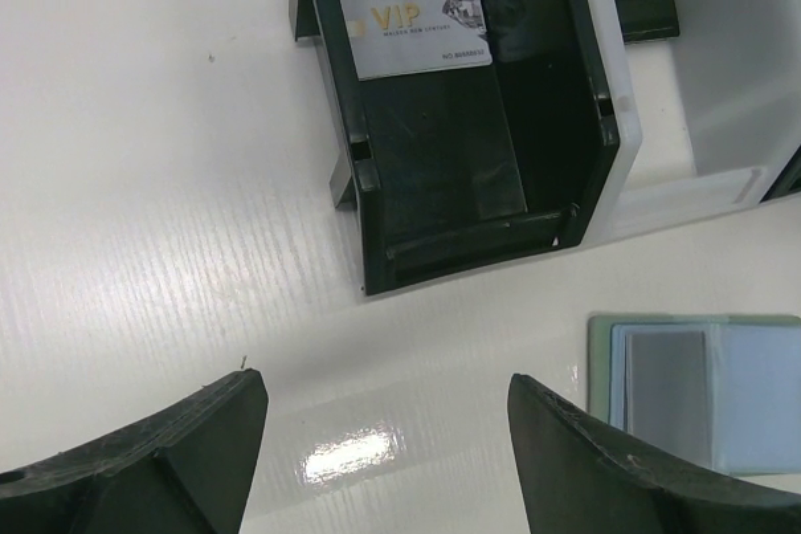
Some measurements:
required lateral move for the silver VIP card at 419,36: right
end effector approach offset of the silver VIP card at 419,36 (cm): 21.9
